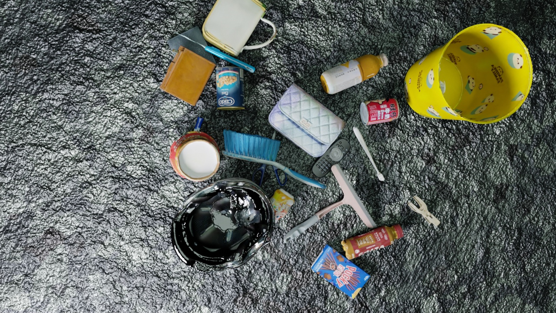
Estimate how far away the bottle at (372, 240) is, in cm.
114.9
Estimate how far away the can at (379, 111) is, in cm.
112.5
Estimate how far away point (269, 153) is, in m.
1.078
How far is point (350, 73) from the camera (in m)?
1.078
